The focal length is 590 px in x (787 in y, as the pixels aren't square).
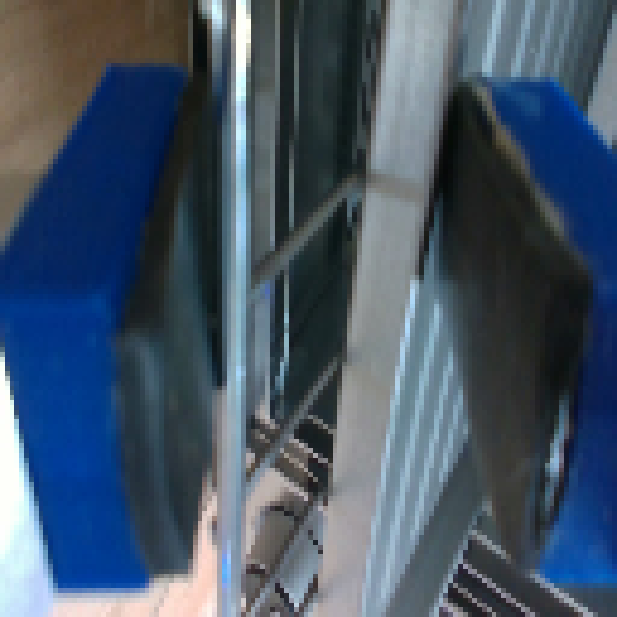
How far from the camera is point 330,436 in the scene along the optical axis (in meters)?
0.237

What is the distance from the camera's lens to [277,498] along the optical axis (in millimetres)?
253

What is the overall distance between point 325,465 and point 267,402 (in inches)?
1.37

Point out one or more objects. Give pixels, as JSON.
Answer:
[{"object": "handle", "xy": [233, 291]}, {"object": "wider silvery bar", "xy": [397, 267]}]

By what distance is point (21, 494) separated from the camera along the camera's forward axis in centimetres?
17.6

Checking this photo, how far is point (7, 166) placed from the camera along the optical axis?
0.141 m

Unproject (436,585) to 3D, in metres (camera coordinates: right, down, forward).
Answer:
(0.042, 0.069, 0.199)

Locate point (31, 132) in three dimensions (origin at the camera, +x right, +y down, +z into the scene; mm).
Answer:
(-67, -31, 144)

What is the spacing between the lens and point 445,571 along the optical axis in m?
0.202

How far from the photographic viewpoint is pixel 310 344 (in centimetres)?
26.8

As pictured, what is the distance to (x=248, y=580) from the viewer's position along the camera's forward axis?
0.814 ft

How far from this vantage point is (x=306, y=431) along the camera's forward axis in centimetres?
23.8
